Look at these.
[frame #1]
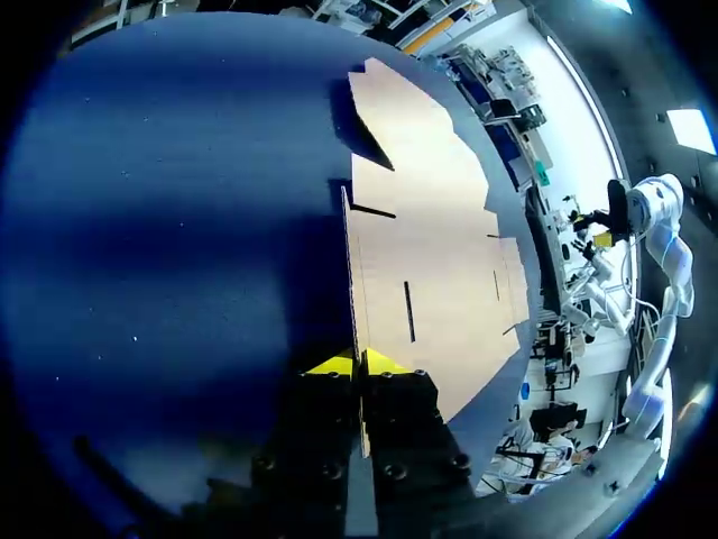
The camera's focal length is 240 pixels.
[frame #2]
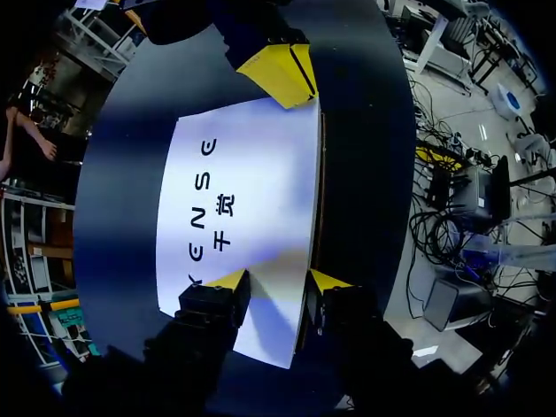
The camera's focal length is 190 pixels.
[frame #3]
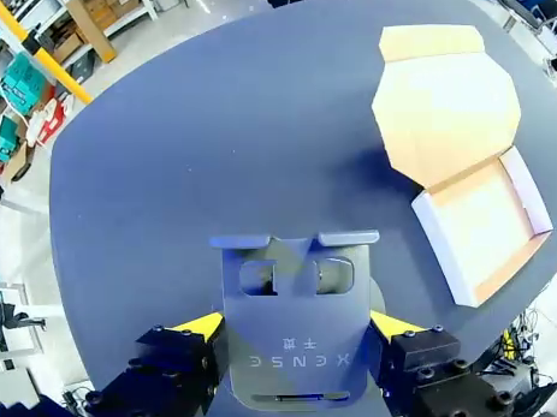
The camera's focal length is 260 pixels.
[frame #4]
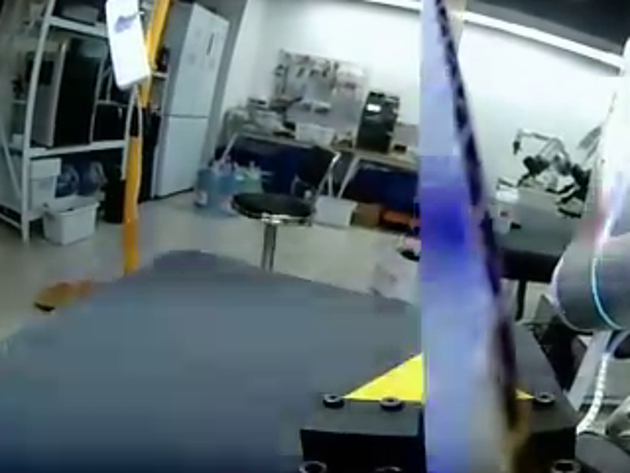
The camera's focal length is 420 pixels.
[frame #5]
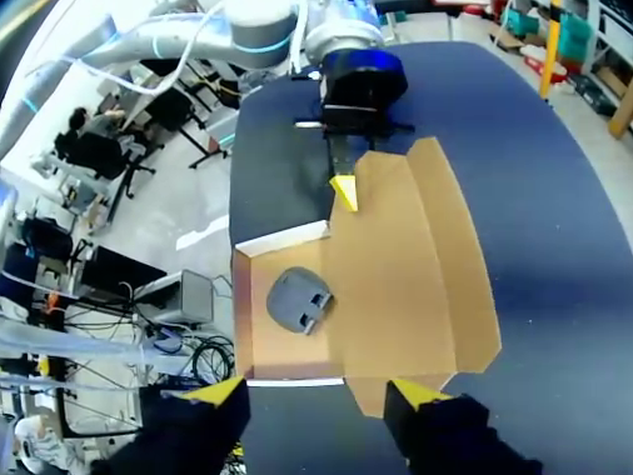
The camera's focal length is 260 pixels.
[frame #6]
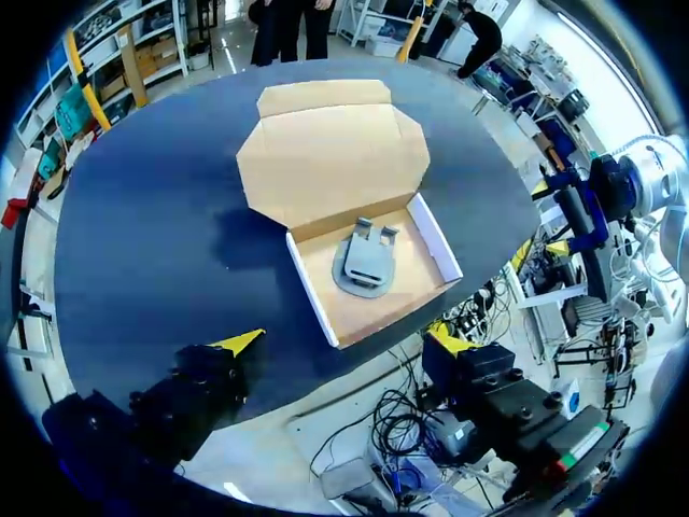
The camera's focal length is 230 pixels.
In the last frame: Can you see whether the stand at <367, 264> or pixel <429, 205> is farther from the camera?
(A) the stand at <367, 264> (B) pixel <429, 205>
(B)
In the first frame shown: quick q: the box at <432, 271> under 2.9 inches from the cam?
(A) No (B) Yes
(A)
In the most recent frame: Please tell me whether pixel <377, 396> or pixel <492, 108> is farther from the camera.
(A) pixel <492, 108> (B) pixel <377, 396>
(A)
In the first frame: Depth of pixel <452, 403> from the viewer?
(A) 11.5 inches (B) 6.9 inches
(B)
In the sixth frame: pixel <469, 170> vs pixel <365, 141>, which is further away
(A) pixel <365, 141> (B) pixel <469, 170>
(B)
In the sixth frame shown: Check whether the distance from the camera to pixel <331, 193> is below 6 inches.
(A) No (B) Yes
(A)
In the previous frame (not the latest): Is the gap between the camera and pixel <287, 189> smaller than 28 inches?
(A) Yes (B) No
(A)
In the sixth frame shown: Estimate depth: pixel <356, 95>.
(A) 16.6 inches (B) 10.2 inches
(B)
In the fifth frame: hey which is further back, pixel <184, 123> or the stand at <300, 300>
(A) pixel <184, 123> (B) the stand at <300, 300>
(A)
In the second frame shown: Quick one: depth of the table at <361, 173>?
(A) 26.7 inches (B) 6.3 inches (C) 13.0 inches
(B)
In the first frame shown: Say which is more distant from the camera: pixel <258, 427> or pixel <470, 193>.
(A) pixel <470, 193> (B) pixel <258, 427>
(A)
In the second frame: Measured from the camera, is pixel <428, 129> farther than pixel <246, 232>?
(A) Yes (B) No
(A)
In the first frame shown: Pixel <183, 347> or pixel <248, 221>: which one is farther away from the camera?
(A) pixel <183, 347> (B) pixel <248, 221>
(B)
